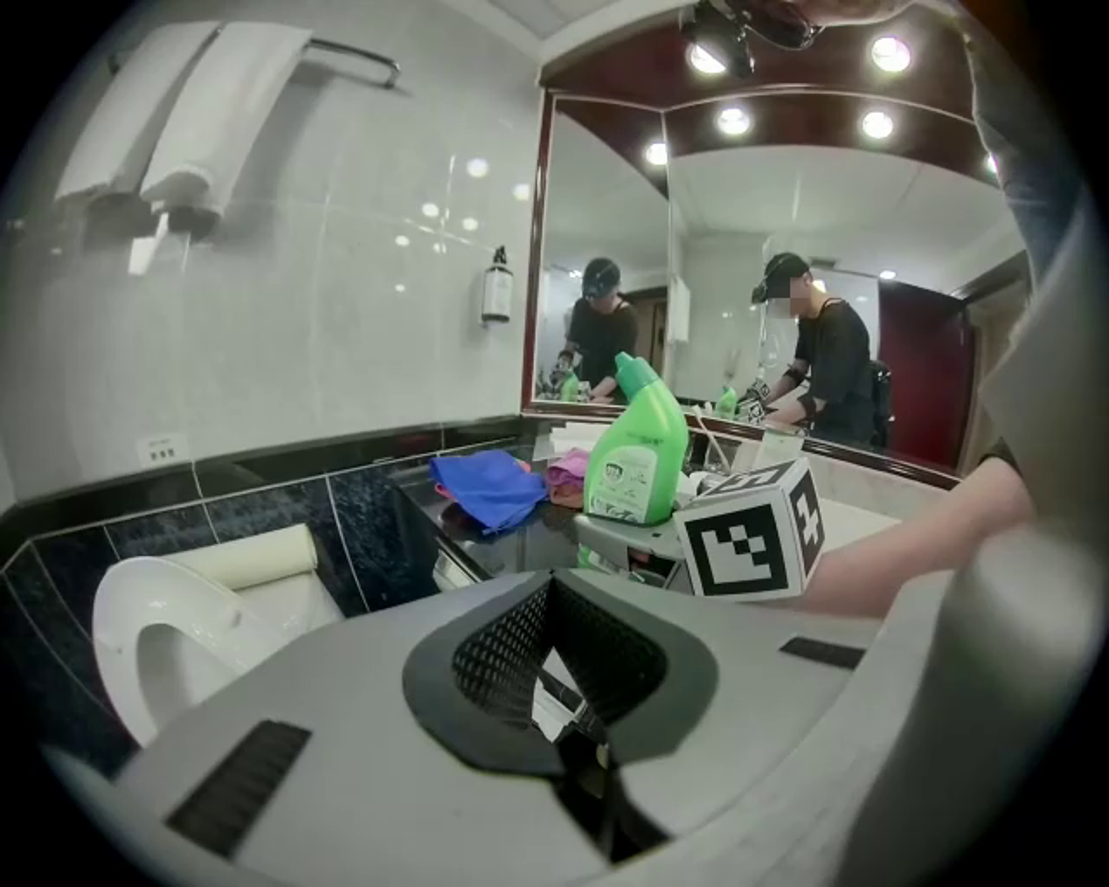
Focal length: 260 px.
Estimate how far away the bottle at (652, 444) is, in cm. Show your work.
Real size ≈ 7.0 cm
Edge pixels: (604, 433), (685, 452)
Size in pixels = √((685 - 604)² + (452 - 433)²) = 83 px
Depth = focal length · real size / size in pixels = 260 · 7.0 / 83 = 21.9 cm
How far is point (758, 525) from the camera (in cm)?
11.1
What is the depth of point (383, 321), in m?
0.41
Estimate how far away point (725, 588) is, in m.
0.12
